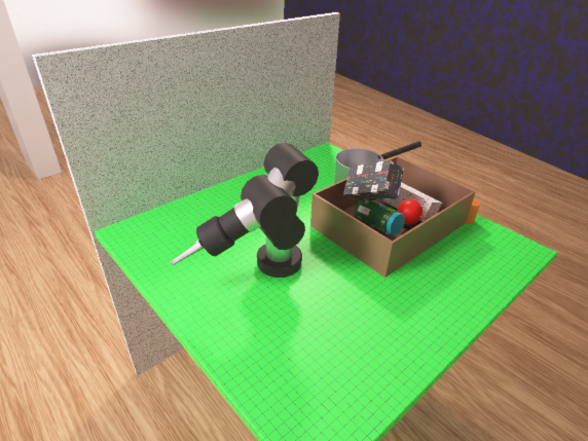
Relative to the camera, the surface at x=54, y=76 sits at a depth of 100cm.
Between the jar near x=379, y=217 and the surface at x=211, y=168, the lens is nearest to the jar near x=379, y=217.
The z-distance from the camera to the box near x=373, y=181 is 119cm.
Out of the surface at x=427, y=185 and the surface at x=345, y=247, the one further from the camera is the surface at x=427, y=185.
